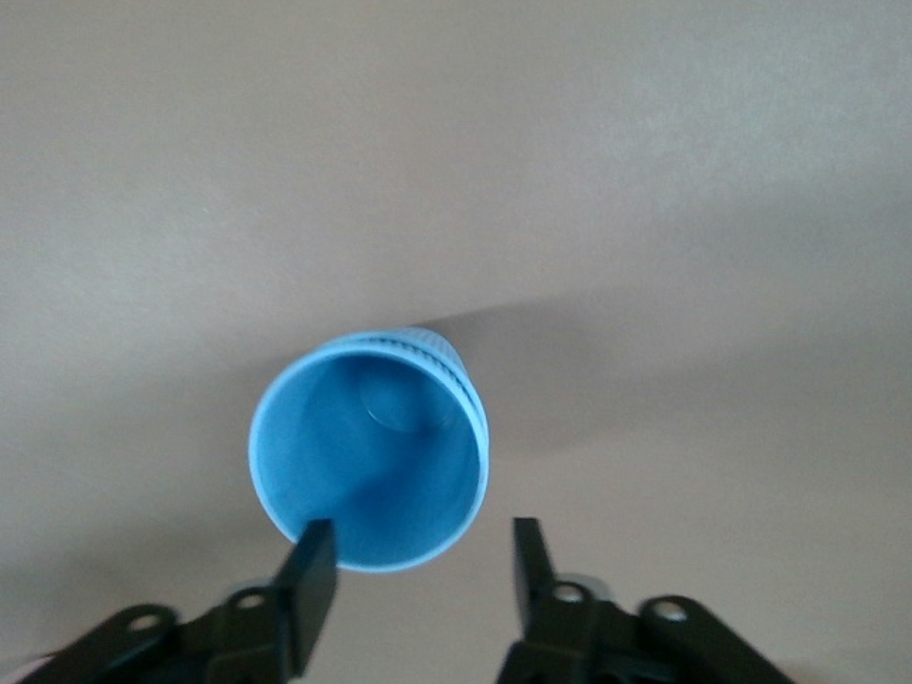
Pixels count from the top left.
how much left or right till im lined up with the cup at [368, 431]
Left: 1.4 inches.
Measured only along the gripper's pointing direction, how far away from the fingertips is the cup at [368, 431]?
4.9 inches.
